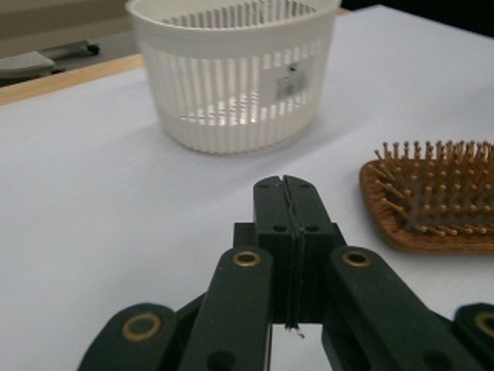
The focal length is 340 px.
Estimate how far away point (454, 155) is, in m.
0.226
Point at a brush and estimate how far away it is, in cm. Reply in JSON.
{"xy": [473, 198], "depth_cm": 20.6}
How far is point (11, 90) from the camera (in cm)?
40.2
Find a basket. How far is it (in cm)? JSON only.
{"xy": [232, 73], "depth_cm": 22.0}
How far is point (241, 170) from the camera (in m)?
0.261
